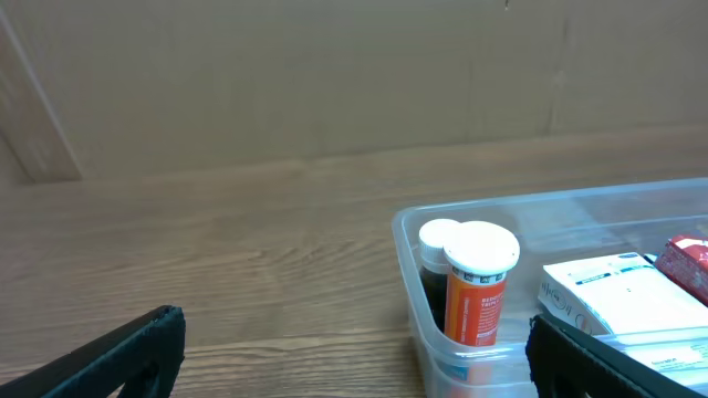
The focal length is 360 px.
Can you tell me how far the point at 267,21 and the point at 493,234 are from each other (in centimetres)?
48.5

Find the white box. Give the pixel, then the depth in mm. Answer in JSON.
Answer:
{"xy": [608, 290], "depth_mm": 258}

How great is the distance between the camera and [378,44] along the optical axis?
1.784 feet

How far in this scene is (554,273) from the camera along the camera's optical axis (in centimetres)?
28.5

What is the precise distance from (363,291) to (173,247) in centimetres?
24.1

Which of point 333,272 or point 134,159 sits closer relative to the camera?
point 333,272

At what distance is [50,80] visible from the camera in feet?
1.76

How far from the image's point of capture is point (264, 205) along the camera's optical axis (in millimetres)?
492

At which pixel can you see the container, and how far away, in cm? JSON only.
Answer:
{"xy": [412, 278], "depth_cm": 20.7}

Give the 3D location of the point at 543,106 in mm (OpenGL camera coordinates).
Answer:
(318, 159, -606)

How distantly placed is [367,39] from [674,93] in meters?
0.53

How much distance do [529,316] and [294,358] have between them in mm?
194

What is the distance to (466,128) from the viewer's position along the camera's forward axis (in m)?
0.62

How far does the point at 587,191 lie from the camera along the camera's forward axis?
273 millimetres

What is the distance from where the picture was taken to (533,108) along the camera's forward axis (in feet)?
1.99

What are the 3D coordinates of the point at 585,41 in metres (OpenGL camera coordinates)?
(0.362, 0.250, -0.560)

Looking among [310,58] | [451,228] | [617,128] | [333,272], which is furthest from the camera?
[617,128]

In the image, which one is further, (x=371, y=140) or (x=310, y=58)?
(x=371, y=140)

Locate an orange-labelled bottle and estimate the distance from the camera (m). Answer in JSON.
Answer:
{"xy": [478, 283], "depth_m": 0.158}

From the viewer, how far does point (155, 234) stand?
1.465ft
